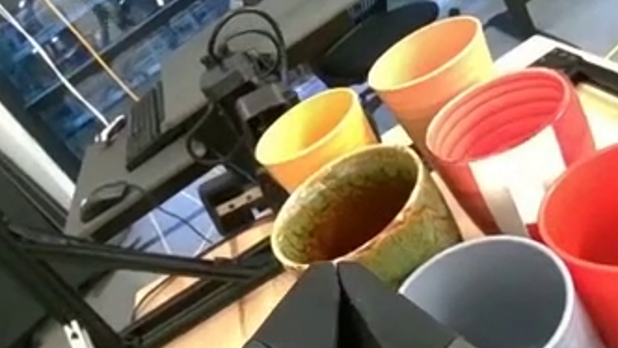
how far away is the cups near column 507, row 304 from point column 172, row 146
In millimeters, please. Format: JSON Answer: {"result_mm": 1070}
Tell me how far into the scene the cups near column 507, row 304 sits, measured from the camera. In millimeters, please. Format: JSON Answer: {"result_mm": 307}
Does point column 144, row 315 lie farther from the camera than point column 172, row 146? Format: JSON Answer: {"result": false}
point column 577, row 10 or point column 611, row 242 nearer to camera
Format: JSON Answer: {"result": "point column 611, row 242"}
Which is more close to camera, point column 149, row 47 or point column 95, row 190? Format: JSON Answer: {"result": "point column 95, row 190"}
